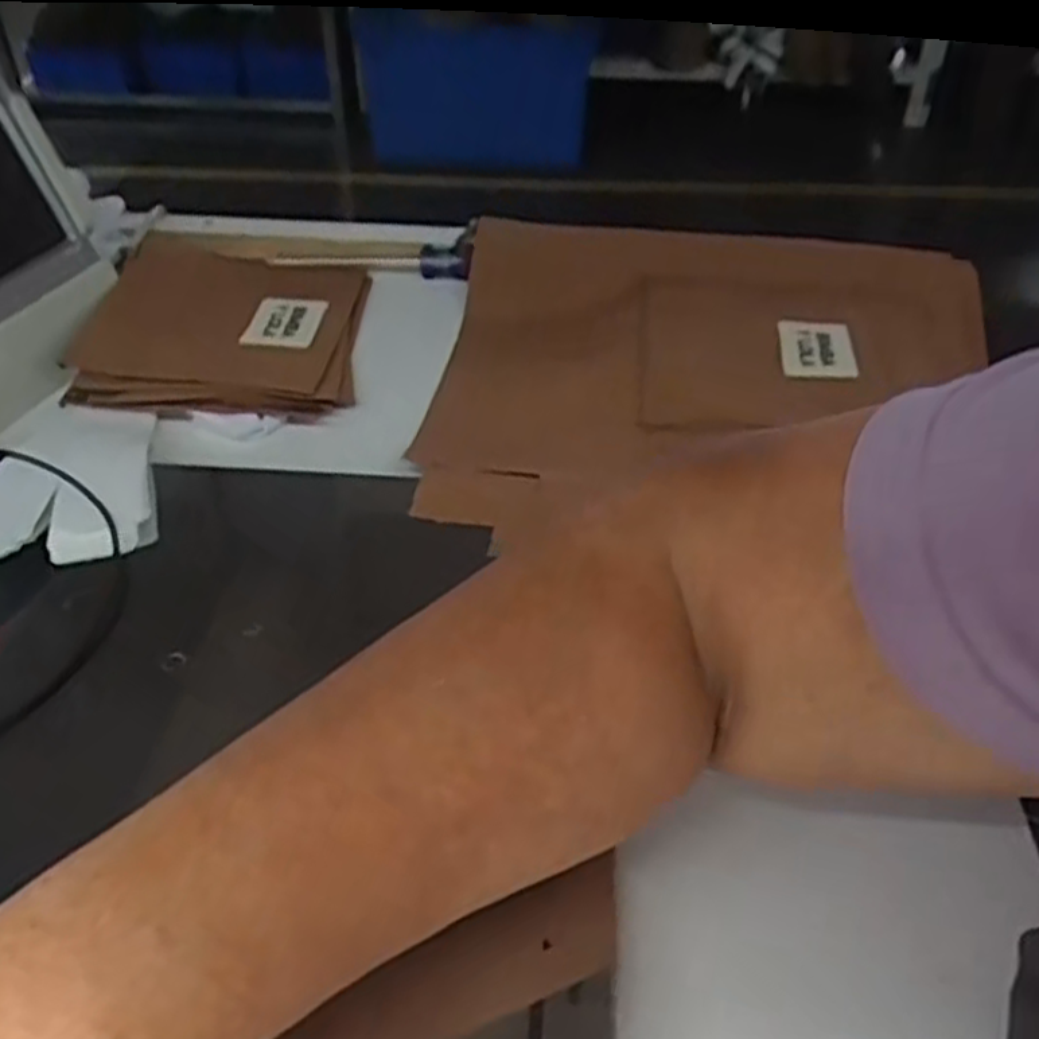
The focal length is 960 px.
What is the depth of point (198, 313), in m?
0.565
